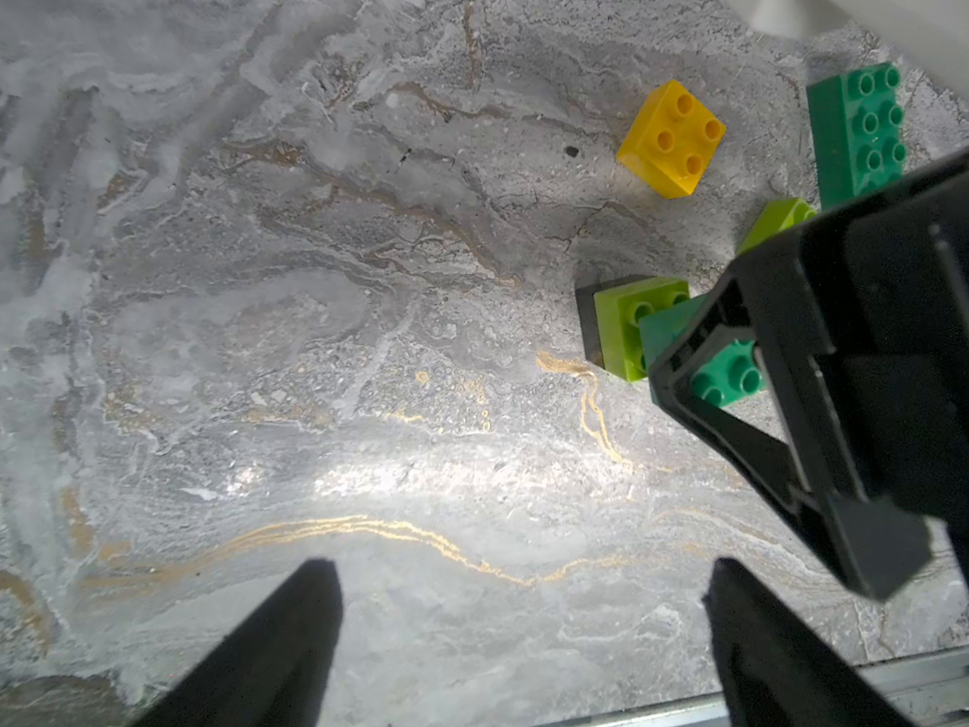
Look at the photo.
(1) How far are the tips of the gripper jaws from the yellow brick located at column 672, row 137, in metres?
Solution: The yellow brick located at column 672, row 137 sits 0.16 m from the gripper's fingertips.
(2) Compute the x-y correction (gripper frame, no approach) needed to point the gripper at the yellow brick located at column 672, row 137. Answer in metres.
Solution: To center the yellow brick located at column 672, row 137 on the tool axis, the gripper moves 0.06 m to the right and 0.06 m up.
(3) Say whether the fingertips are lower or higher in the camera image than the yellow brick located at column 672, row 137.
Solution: The fingertips are lower in the camera image.
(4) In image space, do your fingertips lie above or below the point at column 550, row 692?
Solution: In the image, the fingertips are above the point at column 550, row 692.
